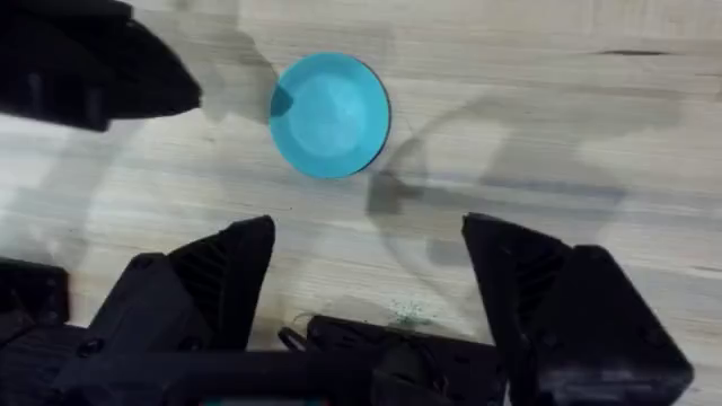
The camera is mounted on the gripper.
For the plate at 329,114, the width is 117 mm.
The plate at 329,114 is at a depth of 385 mm.
